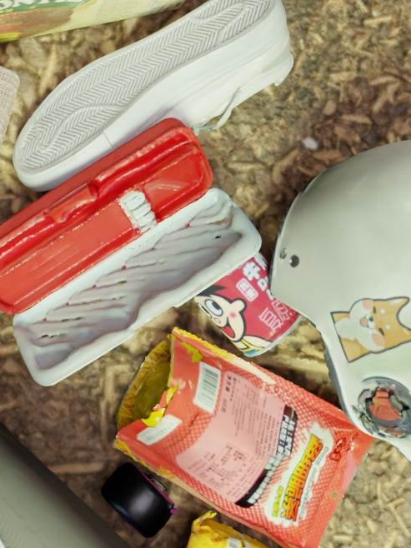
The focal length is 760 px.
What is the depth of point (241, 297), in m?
0.588
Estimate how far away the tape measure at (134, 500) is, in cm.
60.4
